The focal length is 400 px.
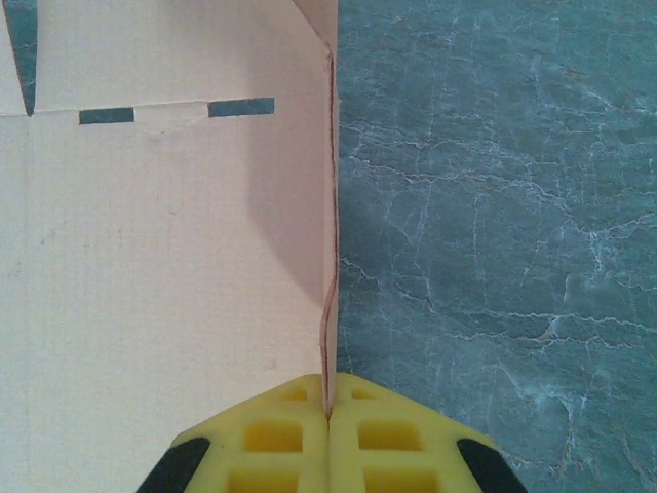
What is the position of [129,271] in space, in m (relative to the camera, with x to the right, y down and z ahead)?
(-0.061, 0.009, 0.121)

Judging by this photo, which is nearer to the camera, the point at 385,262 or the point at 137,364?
the point at 137,364

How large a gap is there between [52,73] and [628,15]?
27.6 centimetres

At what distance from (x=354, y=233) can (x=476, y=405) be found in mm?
86

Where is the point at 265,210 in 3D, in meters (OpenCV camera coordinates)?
(-0.020, -0.010, 0.118)

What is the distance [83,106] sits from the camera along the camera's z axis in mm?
122

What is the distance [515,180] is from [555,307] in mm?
60

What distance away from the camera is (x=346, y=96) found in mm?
203

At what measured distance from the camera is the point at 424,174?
189 mm

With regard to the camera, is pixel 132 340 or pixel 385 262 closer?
pixel 132 340

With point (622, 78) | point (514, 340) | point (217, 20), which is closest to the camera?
point (217, 20)

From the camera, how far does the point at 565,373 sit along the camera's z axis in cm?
16.1

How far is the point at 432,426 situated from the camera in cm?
6.7

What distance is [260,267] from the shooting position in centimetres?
11.9

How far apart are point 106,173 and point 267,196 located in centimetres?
5.0

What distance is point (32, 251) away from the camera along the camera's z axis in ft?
0.406

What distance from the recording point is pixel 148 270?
0.120 meters
